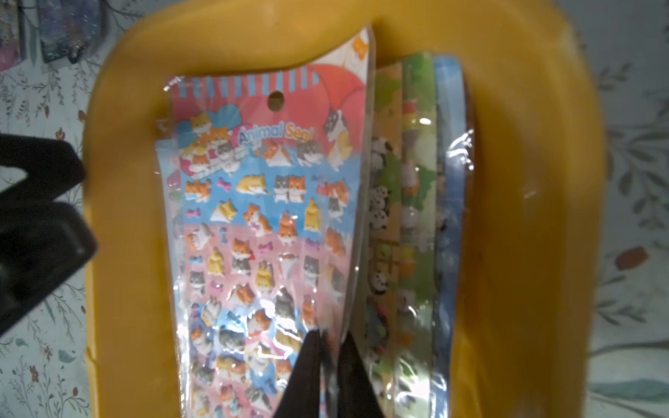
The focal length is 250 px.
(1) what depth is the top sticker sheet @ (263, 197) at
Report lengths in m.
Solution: about 0.101 m
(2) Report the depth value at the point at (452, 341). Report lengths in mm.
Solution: about 93 mm
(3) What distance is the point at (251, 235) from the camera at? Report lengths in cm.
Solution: about 10.7 cm
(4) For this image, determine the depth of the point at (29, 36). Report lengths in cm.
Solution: about 23.1 cm
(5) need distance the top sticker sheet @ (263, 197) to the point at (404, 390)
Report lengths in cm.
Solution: about 8.8 cm
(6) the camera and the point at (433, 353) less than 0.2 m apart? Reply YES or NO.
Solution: YES
